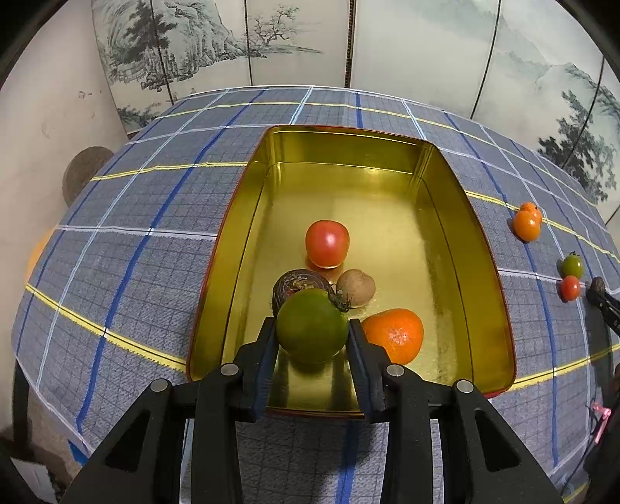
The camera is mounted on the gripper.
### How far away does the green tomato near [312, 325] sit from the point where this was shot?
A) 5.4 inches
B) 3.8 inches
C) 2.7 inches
B

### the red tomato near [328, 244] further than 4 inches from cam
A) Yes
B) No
A

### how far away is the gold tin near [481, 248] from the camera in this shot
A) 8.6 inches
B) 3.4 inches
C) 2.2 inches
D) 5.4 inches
D

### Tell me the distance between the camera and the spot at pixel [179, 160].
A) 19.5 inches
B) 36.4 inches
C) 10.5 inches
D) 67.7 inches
C

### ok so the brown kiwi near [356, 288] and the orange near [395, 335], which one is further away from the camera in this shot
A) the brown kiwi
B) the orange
A

